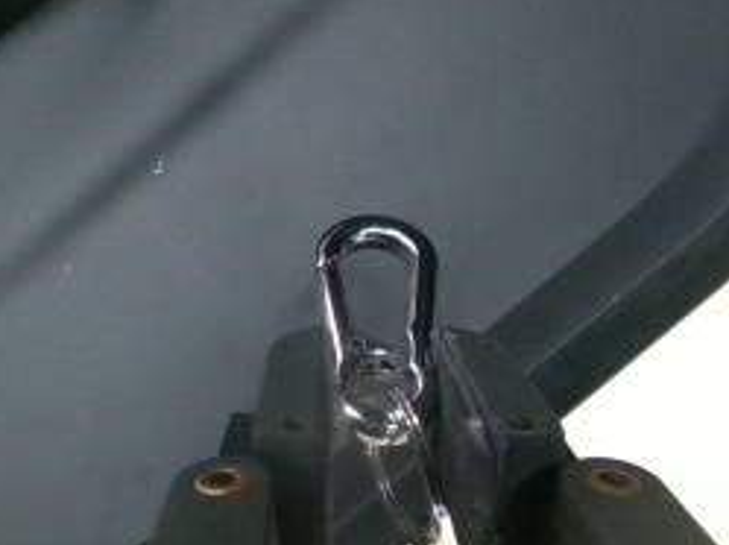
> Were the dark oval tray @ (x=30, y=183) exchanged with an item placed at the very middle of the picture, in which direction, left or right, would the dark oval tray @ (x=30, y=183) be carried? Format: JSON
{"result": "right"}
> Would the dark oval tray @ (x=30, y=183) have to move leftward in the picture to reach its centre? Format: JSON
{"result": "no"}
